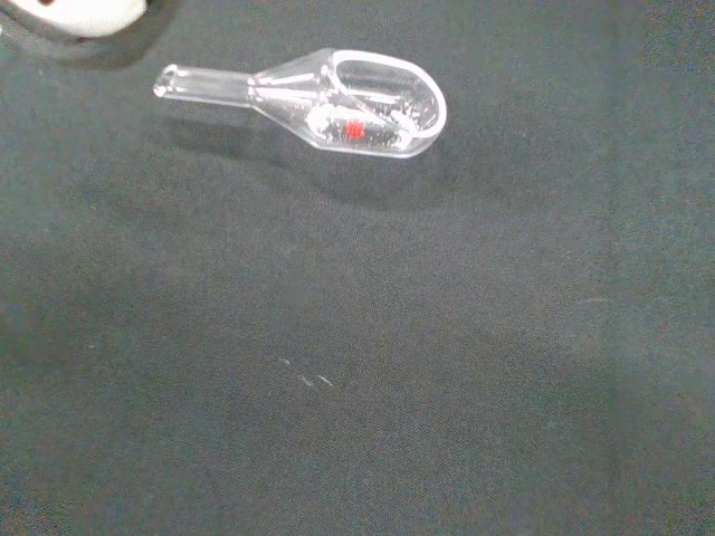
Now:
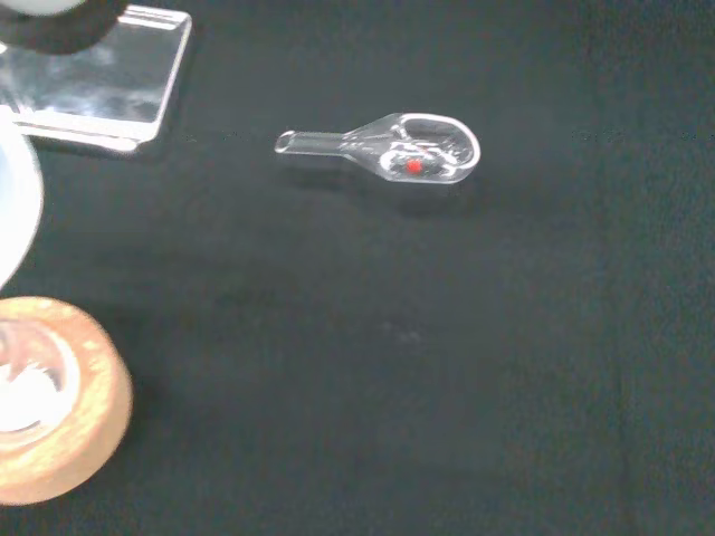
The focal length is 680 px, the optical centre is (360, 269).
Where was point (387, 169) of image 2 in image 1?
[315, 131]
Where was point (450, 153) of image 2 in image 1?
[407, 114]
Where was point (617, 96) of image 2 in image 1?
[642, 50]
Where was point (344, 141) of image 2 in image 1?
[253, 85]
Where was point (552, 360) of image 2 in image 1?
[523, 424]
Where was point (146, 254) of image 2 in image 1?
out of view
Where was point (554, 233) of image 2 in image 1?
[542, 238]
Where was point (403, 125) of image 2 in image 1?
[336, 69]
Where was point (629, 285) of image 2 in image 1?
[639, 318]
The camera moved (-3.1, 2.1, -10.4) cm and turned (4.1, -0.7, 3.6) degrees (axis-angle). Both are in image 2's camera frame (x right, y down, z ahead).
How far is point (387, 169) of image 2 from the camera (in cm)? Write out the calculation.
Same point in image 1: (315, 131)
Lens distortion: small
Corrected for the turn = (315, 131) rotated by (-4.1, 0.7, -3.6) degrees = (317, 184)
Parallax in x = 317 - 387 = -70 px
Pixels from centre = 317 - 360 = -43 px
Depth = (focal length * move right - pixels from centre * move ahead) / parallax = (680 * (-3.1) - (-43) * (-10.4)) / (-70) = (-2108 - 447.2) / (-70) = -2555.2 / (-70) = 36.5 cm
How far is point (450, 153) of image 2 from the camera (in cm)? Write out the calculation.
Same point in image 1: (407, 114)
Lens distortion: small
Corrected for the turn = (407, 114) rotated by (-4.1, 0.7, -3.6) degrees = (406, 161)
Parallax in x = 406 - 450 = -44 px
Pixels from centre = 406 - 360 = 46 px
Depth = (focal length * move right - pixels from centre * move ahead) / parallax = (680 * (-3.1) - 46 * (-10.4)) / (-44) = (-2108 - (-478.4)) / (-44) = -1629.6 / (-44) = 37.0 cm
